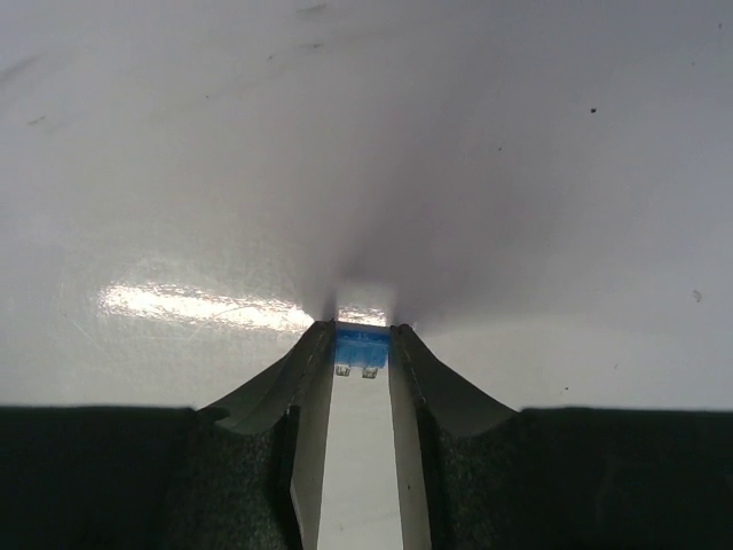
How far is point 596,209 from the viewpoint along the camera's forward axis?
0.434 feet

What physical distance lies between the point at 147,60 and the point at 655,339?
179mm

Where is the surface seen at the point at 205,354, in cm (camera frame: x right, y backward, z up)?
(-5.8, -15.8, -2.7)

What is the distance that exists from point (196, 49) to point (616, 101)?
0.358 feet

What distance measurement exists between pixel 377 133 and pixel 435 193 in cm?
2.4

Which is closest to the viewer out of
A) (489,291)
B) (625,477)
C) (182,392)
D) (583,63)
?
(625,477)

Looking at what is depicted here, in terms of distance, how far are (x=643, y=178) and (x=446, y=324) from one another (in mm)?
73

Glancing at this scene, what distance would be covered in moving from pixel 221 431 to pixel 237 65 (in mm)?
101

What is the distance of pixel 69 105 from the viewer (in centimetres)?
11.8

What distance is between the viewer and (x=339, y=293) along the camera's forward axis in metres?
0.146

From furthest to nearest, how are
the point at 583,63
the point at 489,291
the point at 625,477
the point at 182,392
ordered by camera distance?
the point at 182,392 → the point at 489,291 → the point at 583,63 → the point at 625,477

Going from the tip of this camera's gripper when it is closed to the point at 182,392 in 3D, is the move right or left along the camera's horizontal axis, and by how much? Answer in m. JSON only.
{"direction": "left", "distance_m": 0.064}

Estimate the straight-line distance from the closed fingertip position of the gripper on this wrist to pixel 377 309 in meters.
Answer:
0.011

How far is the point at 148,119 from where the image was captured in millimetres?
119

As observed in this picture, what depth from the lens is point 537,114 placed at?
11.9 cm

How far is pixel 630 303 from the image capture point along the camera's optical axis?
14.8cm

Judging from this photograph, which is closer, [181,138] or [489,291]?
[181,138]

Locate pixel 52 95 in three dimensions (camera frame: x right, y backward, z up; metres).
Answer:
(-0.083, -0.116, 0.048)

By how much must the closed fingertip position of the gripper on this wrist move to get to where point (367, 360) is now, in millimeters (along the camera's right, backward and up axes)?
(5, -4, -10)

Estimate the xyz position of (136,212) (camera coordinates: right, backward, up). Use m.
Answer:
(-0.069, -0.132, 0.019)

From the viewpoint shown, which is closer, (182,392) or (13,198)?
(13,198)

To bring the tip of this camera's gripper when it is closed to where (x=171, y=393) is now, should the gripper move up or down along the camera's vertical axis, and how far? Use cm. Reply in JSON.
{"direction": "down", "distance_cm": 2.5}

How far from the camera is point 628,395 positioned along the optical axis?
0.169 metres

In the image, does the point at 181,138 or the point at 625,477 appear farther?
the point at 181,138

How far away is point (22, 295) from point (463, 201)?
0.145m

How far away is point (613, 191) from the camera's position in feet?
0.425

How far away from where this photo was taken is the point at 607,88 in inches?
4.56
